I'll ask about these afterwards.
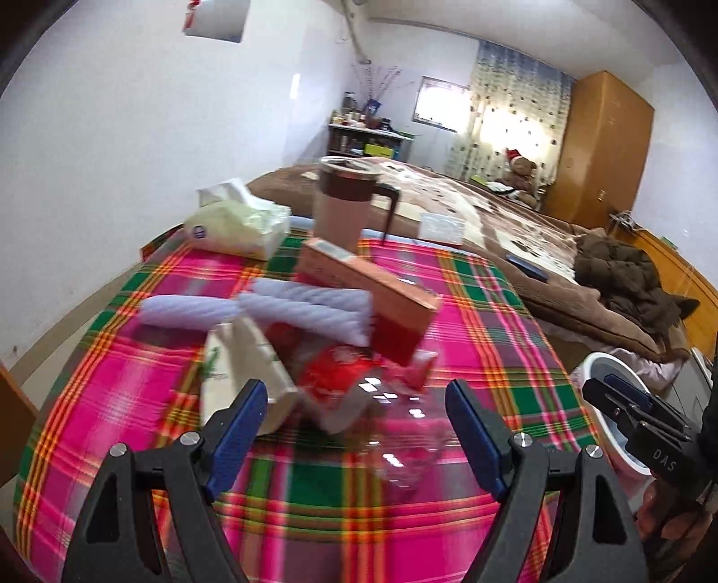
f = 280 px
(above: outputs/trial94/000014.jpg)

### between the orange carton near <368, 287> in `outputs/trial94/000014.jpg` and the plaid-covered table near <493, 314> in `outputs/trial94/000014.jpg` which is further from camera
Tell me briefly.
Looks like the plaid-covered table.

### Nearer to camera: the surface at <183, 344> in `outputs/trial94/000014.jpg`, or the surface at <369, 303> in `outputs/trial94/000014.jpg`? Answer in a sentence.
The surface at <369, 303> in `outputs/trial94/000014.jpg` is in front.

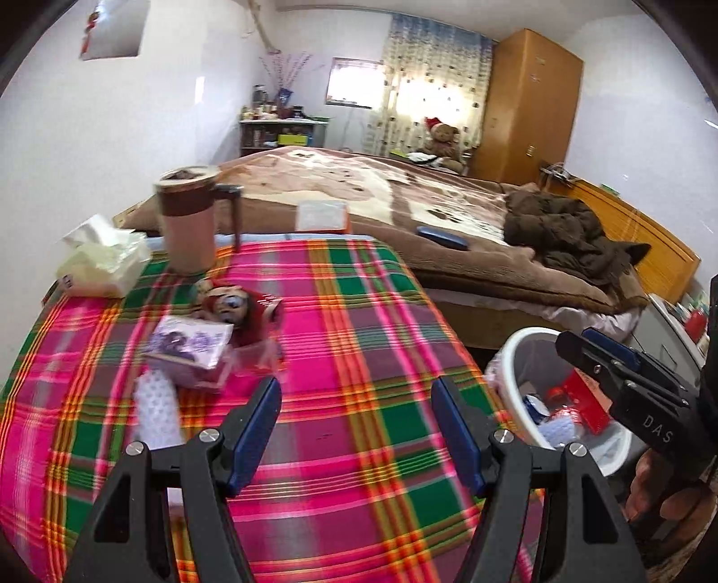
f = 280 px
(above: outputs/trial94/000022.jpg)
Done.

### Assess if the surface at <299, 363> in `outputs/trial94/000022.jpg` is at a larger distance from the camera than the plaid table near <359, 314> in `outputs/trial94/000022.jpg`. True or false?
false

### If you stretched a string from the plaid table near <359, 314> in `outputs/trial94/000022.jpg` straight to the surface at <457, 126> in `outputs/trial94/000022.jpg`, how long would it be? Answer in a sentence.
The distance is about 2573 mm.

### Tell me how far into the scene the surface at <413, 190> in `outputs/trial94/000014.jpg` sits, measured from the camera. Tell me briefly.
1098 mm or so.

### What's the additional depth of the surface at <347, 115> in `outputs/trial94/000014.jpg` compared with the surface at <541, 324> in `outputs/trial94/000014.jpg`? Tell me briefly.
Roughly 1514 mm.

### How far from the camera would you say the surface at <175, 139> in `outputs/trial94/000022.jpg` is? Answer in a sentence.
That's 1189 mm.

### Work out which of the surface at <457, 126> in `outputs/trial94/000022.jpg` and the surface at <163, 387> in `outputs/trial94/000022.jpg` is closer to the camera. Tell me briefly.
Closer: the surface at <163, 387> in `outputs/trial94/000022.jpg`

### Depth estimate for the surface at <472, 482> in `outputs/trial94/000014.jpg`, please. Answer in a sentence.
It's roughly 168 mm from the lens.

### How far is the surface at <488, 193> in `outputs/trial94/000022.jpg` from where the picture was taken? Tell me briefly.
Roughly 1417 mm from the viewpoint.

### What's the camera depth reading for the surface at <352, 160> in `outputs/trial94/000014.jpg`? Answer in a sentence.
It's roughly 355 mm from the lens.

